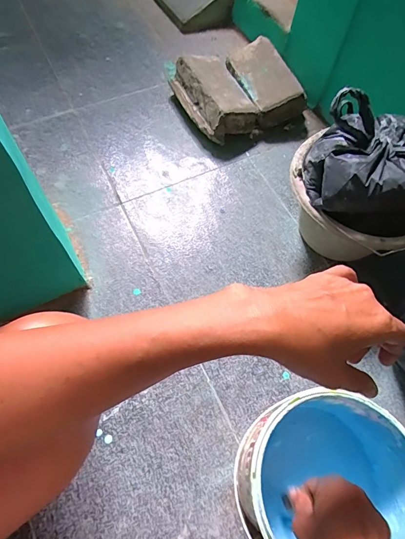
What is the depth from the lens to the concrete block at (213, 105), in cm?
81.9
